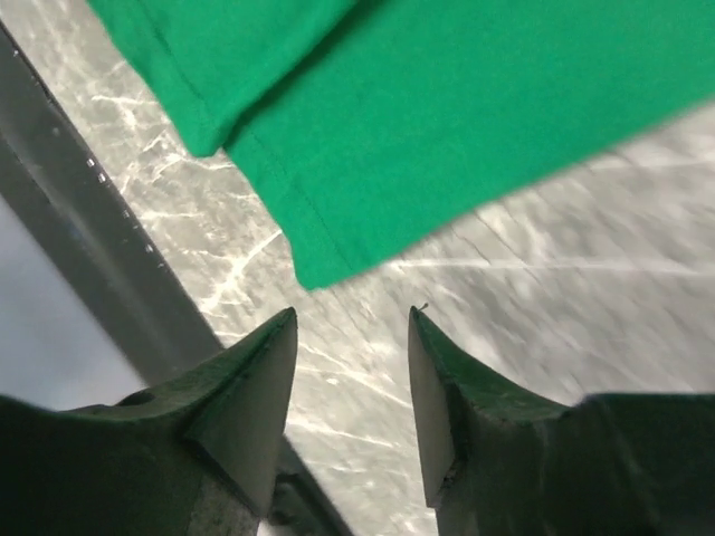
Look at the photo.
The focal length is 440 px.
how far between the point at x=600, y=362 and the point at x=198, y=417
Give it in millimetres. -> roughly 178 millimeters
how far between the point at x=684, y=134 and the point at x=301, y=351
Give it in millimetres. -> roughly 215 millimeters
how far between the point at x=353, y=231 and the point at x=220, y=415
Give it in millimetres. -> roughly 139 millimeters
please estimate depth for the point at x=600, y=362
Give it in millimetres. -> roughly 190 millimeters
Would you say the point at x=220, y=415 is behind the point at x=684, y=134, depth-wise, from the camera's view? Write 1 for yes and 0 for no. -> 0
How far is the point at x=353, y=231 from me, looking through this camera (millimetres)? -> roughly 208 millimeters
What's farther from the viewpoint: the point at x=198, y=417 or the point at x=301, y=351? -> the point at x=301, y=351
